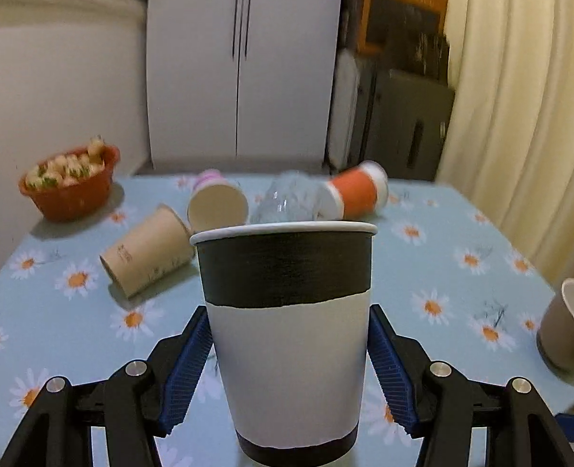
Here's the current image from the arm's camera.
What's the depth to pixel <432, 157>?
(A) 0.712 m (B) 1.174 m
B
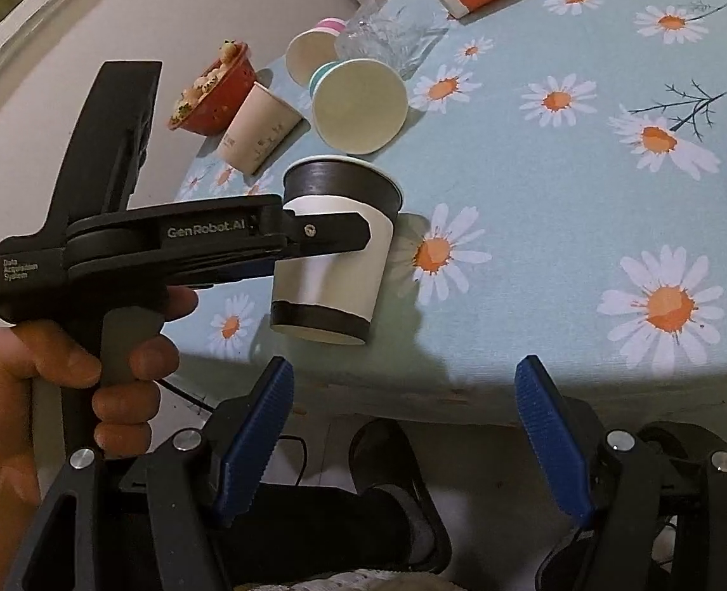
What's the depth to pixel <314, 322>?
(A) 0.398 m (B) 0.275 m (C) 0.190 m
C
